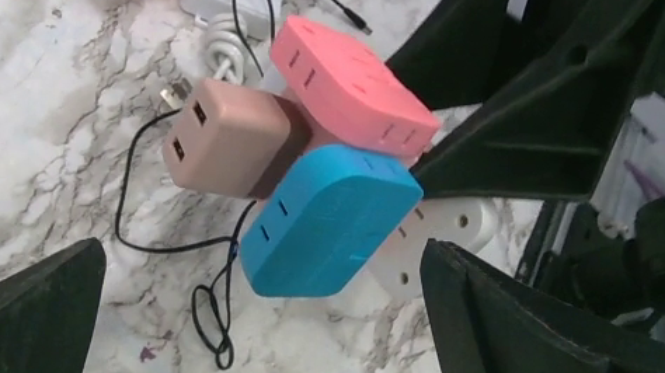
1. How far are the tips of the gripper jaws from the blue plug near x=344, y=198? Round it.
around 5 centimetres
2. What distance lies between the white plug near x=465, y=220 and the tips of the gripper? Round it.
around 13 centimetres
